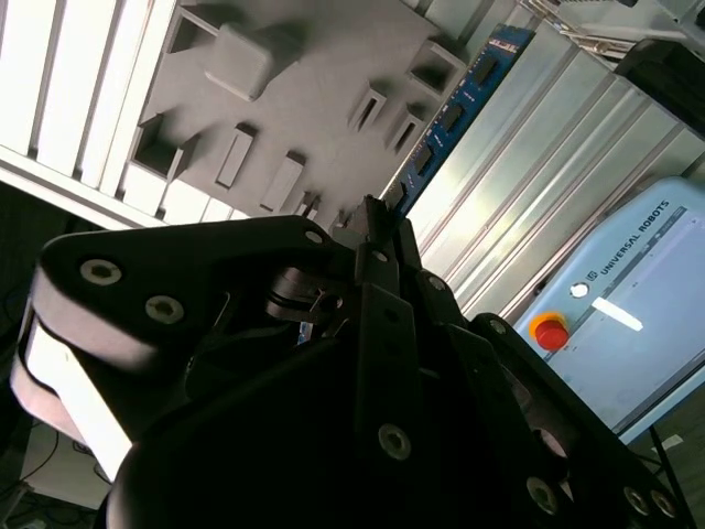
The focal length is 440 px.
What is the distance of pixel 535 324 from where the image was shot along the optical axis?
0.429 m

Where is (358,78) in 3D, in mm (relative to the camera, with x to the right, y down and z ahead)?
(6, -146, 346)

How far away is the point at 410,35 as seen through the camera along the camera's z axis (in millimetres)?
329

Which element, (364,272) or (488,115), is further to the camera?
(488,115)

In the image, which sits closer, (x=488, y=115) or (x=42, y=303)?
(x=42, y=303)

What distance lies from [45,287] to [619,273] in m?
0.446

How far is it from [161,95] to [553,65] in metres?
0.317

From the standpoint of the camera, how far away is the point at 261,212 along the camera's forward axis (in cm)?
40.5

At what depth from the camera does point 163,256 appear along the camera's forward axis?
8.3 cm

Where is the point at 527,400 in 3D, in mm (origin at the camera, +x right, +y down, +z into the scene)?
(43, 34, 106)

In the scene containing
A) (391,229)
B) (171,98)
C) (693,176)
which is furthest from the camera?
(693,176)

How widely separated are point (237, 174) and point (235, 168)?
0.012 m

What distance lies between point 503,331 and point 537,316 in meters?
0.336

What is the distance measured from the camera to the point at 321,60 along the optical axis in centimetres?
33.9

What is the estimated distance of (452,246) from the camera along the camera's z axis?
0.428 m

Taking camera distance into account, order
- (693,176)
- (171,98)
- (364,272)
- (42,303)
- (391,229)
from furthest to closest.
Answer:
1. (693,176)
2. (171,98)
3. (391,229)
4. (364,272)
5. (42,303)

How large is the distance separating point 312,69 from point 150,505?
0.343 metres

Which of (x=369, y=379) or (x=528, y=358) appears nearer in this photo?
(x=369, y=379)

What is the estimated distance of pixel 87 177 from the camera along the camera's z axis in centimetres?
40.1

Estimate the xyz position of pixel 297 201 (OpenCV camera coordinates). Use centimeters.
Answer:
(-4.9, -5.6, 40.0)

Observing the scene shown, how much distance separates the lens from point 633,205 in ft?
1.202

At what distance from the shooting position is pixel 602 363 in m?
0.461

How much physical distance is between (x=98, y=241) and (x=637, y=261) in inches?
17.36
